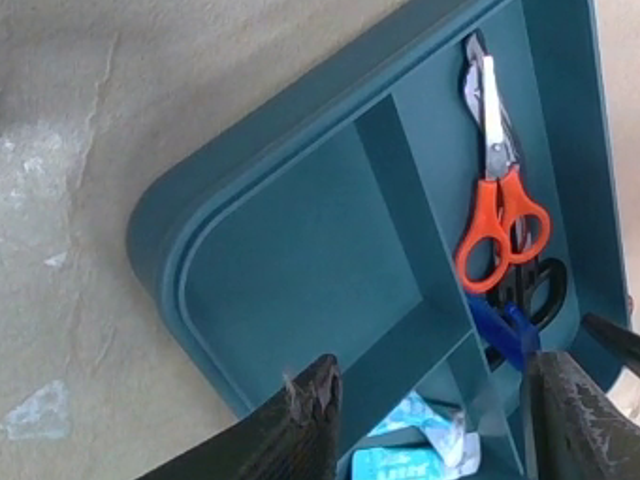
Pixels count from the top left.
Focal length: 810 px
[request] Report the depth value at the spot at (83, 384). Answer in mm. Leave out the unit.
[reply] 220
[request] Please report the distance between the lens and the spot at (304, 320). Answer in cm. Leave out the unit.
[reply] 25.6
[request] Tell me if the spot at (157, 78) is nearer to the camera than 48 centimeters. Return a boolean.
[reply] true
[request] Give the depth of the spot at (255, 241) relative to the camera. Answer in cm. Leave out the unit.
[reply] 23.3
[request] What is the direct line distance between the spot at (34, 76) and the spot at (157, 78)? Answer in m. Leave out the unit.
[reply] 0.027
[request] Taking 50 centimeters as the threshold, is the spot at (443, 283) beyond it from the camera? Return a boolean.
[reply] false
